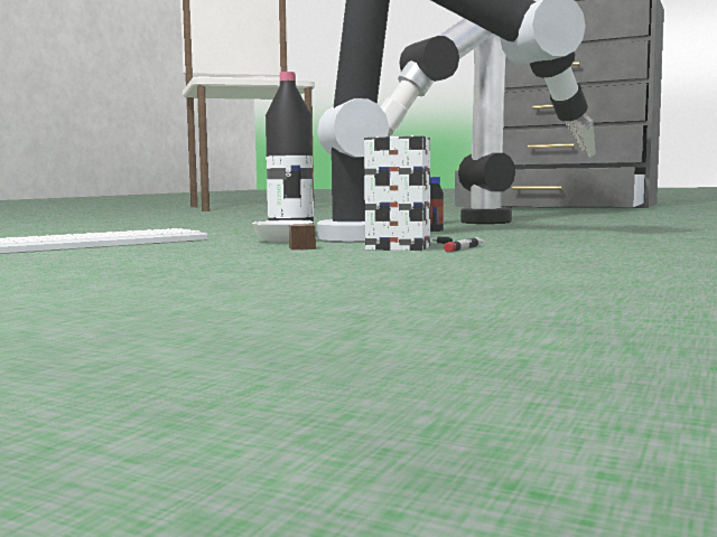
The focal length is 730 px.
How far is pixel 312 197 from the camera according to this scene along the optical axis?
1395 mm

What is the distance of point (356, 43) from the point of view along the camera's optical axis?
126.9cm

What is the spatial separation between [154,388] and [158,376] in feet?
0.085

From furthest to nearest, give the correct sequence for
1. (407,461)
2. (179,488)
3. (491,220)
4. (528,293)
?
(491,220)
(528,293)
(407,461)
(179,488)

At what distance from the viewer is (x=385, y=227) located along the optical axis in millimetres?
1142

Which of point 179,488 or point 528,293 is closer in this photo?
point 179,488

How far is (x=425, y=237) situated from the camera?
115.0 cm

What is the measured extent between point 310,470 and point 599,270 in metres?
0.673

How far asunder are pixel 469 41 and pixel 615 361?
1.311 m

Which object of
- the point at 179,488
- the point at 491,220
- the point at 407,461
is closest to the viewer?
the point at 179,488

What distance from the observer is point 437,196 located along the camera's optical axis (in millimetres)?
1504

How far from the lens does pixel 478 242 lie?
1.176m

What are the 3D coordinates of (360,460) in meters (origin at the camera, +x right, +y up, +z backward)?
(0.001, -0.079, -0.303)

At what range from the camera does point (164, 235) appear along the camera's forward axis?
1322 millimetres

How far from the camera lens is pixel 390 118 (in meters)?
1.552

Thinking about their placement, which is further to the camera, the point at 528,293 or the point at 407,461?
the point at 528,293

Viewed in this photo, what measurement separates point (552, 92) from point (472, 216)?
429 mm

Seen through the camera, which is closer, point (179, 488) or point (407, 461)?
point (179, 488)

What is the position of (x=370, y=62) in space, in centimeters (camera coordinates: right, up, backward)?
(2.0, 35.9, -127.5)

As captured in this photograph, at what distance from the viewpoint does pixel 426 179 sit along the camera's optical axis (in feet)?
3.767

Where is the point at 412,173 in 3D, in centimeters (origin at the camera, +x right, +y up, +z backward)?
(8.3, 14.4, -112.1)

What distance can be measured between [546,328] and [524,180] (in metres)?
1.783

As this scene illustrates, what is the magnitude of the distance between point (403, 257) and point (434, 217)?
19.06 inches
